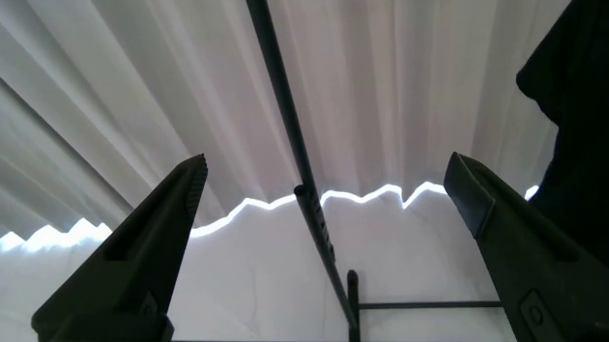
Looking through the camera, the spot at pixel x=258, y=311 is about 112.8 cm away.
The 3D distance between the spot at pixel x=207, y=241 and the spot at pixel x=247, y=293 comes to 32.2 cm.
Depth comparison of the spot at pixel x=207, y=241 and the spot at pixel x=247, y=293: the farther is the spot at pixel x=207, y=241.
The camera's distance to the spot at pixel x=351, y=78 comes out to 98.9 cm.
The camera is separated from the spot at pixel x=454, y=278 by 107.9 cm.
